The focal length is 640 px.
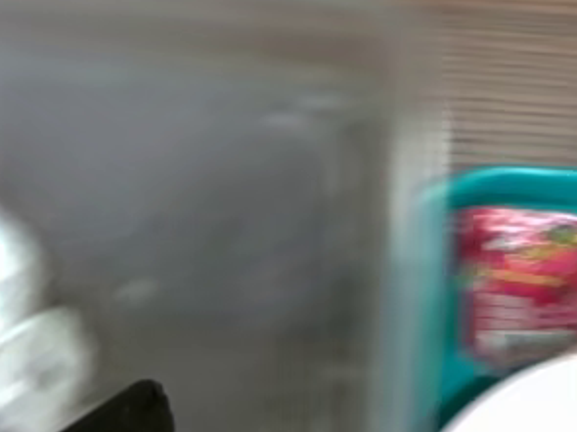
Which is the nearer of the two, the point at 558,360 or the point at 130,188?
the point at 558,360

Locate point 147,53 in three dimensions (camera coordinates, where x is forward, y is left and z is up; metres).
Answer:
(0.262, 0.055, 0.065)

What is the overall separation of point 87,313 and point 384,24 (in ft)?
0.548

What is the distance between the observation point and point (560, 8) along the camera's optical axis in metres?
0.249

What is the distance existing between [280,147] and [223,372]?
9.2cm

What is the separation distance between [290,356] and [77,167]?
0.372 ft

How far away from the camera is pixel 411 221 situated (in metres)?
0.248

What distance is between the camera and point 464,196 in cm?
24.3

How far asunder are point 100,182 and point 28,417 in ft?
0.292

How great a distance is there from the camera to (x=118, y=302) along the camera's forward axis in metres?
0.265

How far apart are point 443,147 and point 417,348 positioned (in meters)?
0.082

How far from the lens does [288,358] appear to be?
257 millimetres

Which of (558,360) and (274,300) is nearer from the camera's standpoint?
(558,360)

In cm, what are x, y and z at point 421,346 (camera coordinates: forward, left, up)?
(24.9, -5.3, -5.2)

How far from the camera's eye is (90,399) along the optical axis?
251mm

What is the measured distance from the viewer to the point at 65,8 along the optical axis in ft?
0.879

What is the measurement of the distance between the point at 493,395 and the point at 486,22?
14.9cm

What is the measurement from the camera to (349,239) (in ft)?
0.827

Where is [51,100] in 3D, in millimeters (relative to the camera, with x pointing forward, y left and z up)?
(266, 93, 46)

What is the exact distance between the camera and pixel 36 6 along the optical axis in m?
0.269
